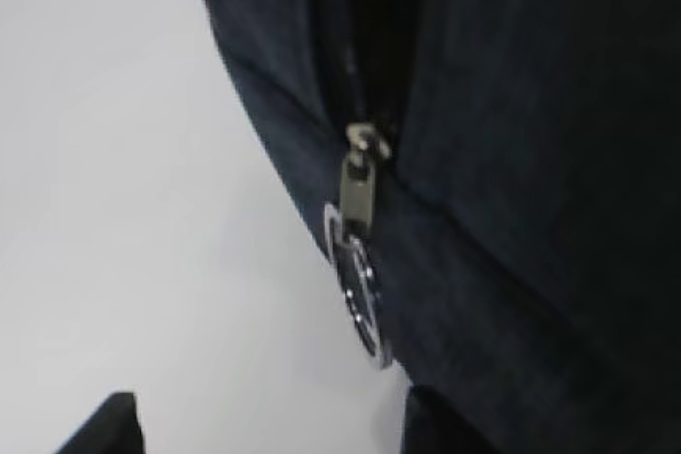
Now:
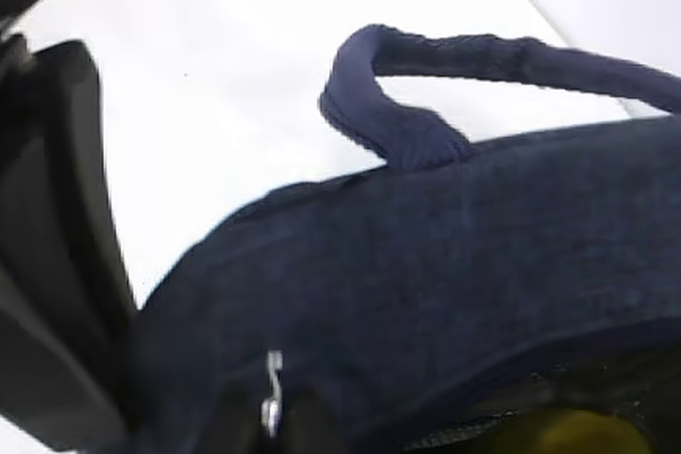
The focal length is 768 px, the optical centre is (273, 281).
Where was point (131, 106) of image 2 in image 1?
out of view
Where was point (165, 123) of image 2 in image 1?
out of view
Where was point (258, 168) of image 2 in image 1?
out of view
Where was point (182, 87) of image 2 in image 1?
out of view
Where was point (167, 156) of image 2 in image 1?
out of view
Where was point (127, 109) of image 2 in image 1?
out of view
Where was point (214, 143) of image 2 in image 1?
out of view
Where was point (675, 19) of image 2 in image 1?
out of view
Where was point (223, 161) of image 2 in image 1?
out of view
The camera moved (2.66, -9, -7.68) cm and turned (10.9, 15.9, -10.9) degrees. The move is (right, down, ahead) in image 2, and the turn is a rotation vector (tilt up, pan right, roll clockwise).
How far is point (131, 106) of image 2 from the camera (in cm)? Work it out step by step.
Match in image 1: out of view, so can't triangulate
Depth ≈ 43.6 cm
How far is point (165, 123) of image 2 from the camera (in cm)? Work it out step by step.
Match in image 1: out of view, so can't triangulate
Depth ≈ 43.2 cm
